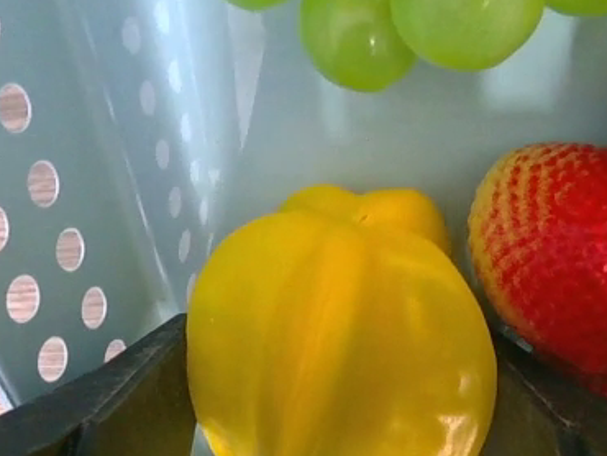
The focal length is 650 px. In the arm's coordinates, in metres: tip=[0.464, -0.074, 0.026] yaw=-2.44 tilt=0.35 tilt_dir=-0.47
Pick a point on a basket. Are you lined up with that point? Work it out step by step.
Basket: at (127, 117)
Going straight down, the gripper lands at: (330, 328)
Error right in the image ≈ -0.042 m
Error up in the image ≈ 0.048 m
Image right, in the arm's axes = (cos(yaw), sin(yaw)) = (cos(-2.44), sin(-2.44)) = (-0.764, -0.645)
Image up, in the arm's axes = (-sin(yaw), cos(yaw)) = (0.645, -0.764)
Move = error right × image right + error up × image up = -0.042 × (-0.764, -0.645) + 0.048 × (0.645, -0.764) = (0.063, -0.010) m
Target = tip + move = (0.464, -0.074) + (0.063, -0.010) = (0.527, -0.084) m
Length of the move = √(0.063² + (-0.010)²) = 0.064 m
Lined up (within 0.02 m)? 0.064 ≥ 0.02, so no
